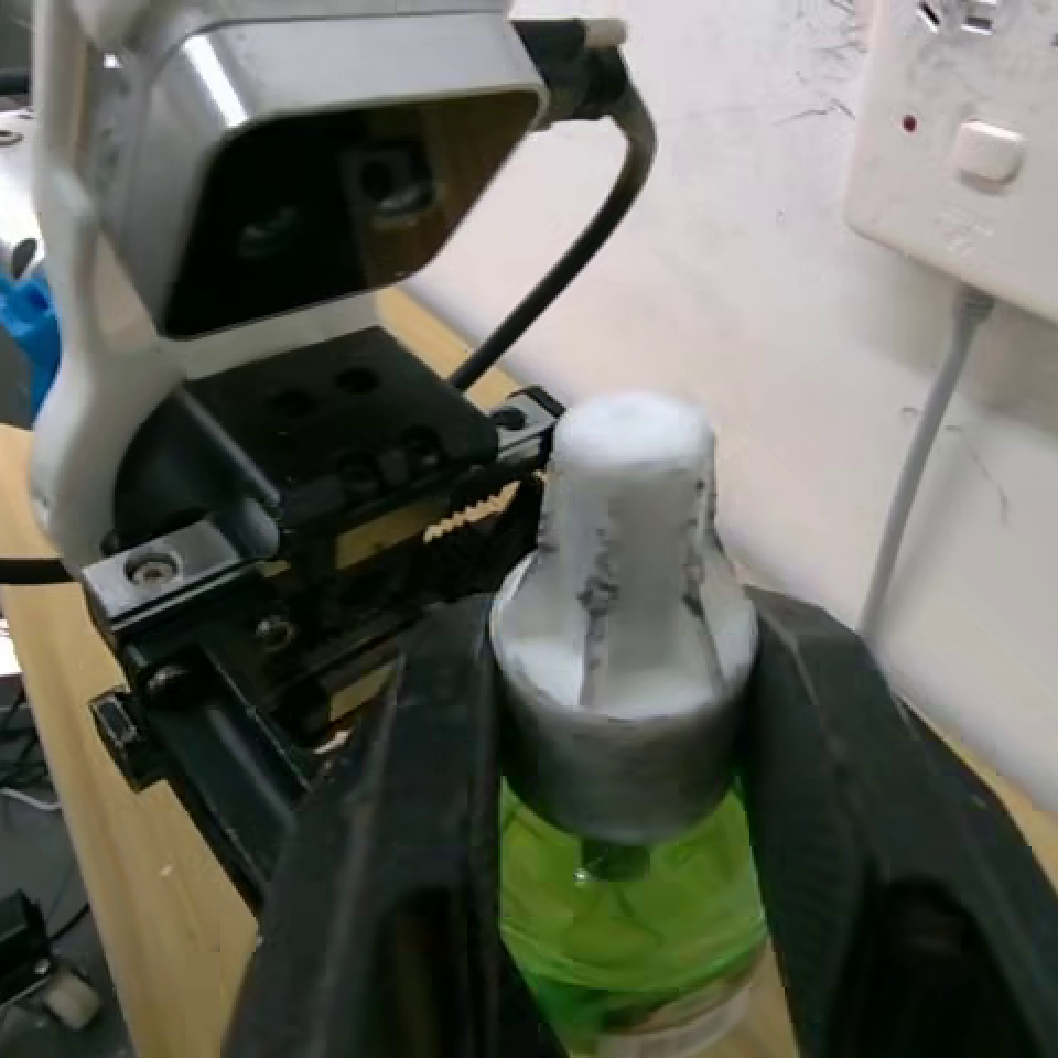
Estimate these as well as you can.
Prompt: What does the white cap at (624, 583) measure across? In m, please.
Response: I'd estimate 0.025 m.

Prompt: depth from camera for the white cap at (624, 583)
In m, please.
Response: Roughly 0.074 m.

